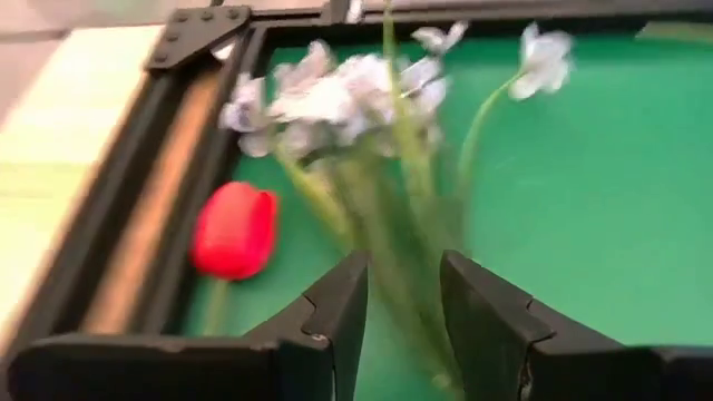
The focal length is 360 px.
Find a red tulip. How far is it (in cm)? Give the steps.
Location: (233, 227)
Opposite edges: (191, 256), (268, 261)
Size in pixels = √((268 − 191)² + (261 − 256)²) = 77 px
True size ≈ 3.6 cm
Depth = focal length × true size / size in pixels = 360 × 3.6 / 77 = 16.8 cm
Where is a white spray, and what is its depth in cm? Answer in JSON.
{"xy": [333, 106], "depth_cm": 19.7}
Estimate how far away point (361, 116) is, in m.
0.198
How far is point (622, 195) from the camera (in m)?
0.174
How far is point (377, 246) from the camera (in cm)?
17.0
